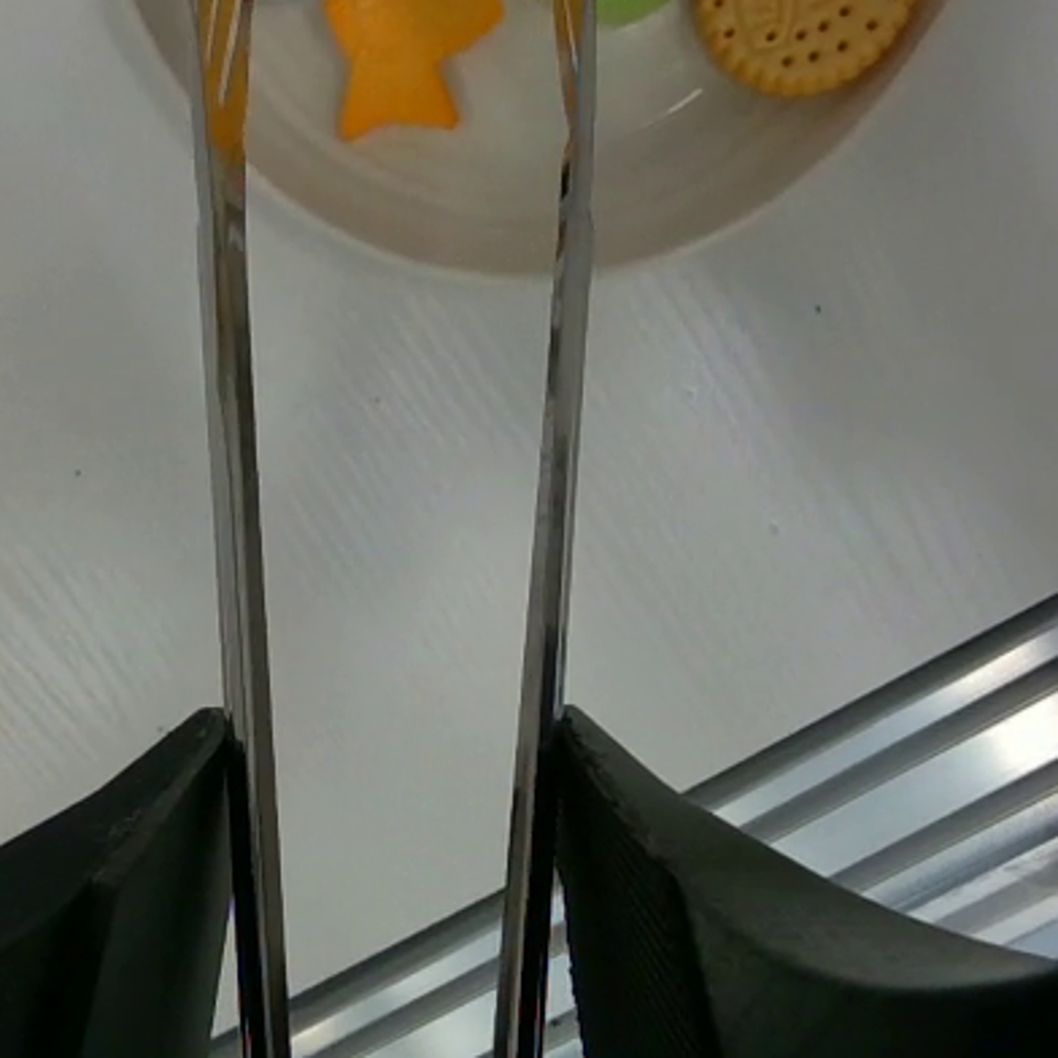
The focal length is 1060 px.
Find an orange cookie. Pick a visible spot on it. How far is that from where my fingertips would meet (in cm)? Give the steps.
Where the fingertips would meet: at (387, 734), depth ≈ 14.9 cm
Orange cookie: at (794, 22), depth ≈ 23.2 cm
Forward = object depth − fingertip depth = 23.2 − 14.9 = 8.3 cm
Right of the fingertips ≈ 9.1 cm
Down from the fingertips ≈ -14.7 cm
Total distance = √(forward² + right² + down²) = √(8.3² + 9.1² + (-14.7)²) = 19.2 cm
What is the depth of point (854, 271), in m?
0.268
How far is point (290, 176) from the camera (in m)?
0.249
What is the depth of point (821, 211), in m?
0.264
